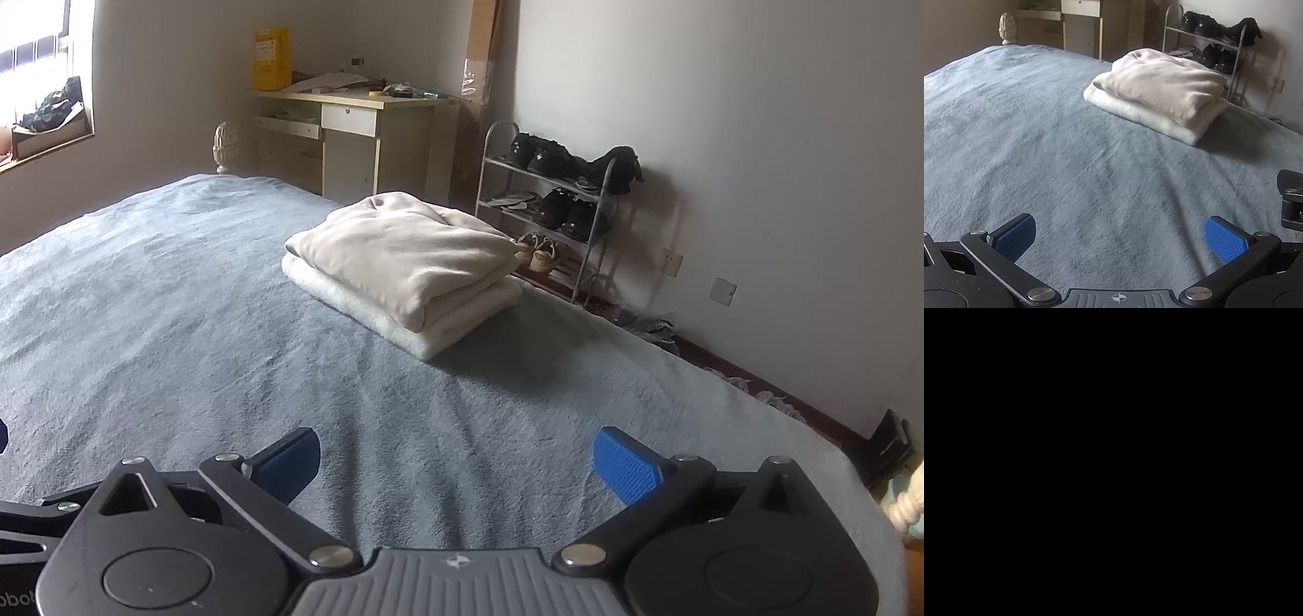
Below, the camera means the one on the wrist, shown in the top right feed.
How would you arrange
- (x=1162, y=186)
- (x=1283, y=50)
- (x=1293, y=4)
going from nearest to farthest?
(x=1162, y=186) < (x=1293, y=4) < (x=1283, y=50)

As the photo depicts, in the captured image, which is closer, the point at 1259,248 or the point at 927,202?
the point at 1259,248

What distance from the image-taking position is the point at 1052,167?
0.461m

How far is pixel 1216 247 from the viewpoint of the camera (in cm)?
12.1

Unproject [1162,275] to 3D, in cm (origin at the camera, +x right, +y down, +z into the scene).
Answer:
(6.2, 15.7, 31.3)

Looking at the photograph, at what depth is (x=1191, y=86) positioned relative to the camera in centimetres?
51.6

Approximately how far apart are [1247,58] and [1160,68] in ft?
3.586

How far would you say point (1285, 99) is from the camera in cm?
131.8

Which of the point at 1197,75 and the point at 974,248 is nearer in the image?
the point at 974,248

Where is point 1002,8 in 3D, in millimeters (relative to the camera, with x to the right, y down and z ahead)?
(-768, -988, 1503)

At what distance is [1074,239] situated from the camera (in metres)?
0.357

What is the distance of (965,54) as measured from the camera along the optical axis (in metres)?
1.465

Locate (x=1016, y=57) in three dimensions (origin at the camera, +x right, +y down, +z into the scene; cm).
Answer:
(-36.4, -35.9, 89.7)

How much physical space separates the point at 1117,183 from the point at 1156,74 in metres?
0.253

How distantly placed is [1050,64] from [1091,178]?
1.816 feet

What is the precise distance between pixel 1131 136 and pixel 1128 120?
0.059 meters

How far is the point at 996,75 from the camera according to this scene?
2.530 ft

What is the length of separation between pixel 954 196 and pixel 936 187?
0.177 ft

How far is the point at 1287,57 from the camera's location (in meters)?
1.187

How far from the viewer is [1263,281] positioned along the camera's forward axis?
62 millimetres

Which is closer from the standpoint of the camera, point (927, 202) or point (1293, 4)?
point (927, 202)

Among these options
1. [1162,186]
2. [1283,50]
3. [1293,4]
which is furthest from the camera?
[1283,50]

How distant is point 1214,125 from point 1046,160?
1.240 feet
